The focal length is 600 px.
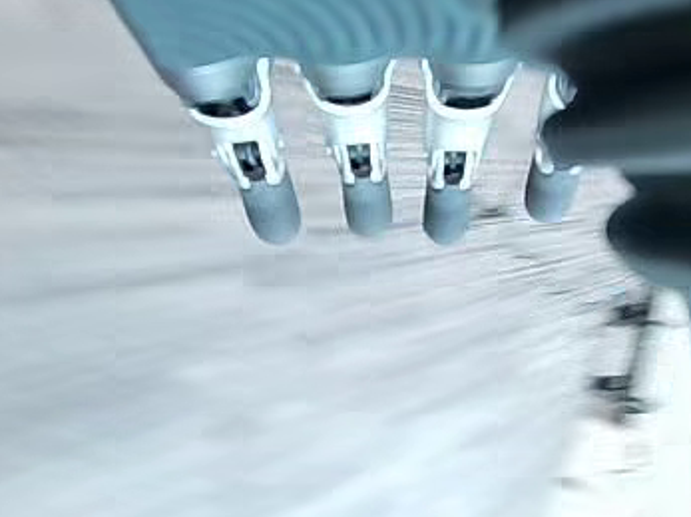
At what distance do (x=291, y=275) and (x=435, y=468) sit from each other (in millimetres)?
546

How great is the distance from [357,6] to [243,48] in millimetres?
22

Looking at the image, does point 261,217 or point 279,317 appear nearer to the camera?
point 261,217

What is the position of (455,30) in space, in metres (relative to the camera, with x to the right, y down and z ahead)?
(0.016, -0.033, 0.086)

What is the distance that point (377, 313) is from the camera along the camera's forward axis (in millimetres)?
943

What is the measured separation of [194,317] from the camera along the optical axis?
0.752 m

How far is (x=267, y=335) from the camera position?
826 mm

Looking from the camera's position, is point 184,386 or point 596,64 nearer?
point 596,64

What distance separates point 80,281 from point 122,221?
75mm

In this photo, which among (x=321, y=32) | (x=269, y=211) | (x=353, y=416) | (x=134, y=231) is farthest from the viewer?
(x=353, y=416)

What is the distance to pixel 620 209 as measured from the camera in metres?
0.087

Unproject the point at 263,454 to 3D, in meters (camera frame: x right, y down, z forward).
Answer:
(-0.115, 0.281, 0.865)

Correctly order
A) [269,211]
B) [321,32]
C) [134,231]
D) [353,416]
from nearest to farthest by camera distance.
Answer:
[321,32] → [269,211] → [134,231] → [353,416]

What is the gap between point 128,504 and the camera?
756mm

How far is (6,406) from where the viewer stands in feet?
2.092

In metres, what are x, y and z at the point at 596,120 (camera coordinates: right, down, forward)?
(0.029, -0.016, 0.069)

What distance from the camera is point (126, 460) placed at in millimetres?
740

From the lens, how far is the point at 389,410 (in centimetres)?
101.0

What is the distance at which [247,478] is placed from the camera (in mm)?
859

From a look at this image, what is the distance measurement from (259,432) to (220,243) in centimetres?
28.5

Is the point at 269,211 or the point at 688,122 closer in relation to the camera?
the point at 688,122

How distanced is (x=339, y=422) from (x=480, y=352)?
35.5 cm

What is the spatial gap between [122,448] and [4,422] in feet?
0.454
